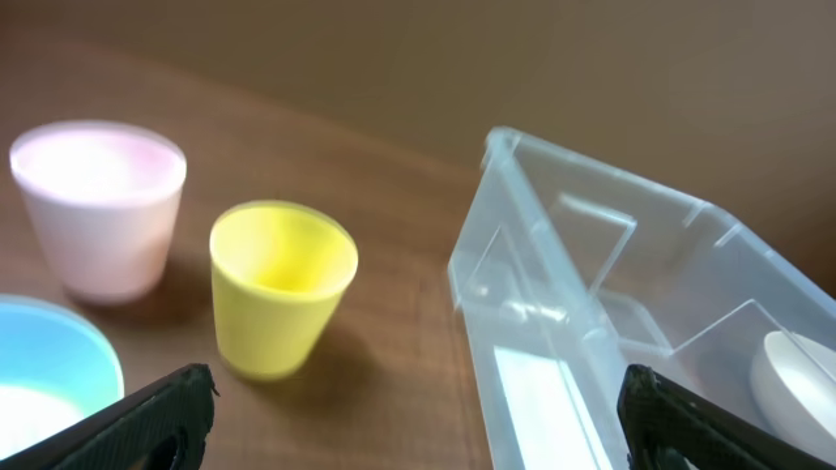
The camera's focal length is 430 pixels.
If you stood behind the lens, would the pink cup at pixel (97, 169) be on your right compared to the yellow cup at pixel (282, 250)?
no
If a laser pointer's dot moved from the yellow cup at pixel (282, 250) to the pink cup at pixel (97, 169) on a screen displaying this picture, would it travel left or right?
left
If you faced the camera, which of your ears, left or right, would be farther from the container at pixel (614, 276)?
right
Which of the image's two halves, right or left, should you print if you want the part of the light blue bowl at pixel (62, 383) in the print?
left
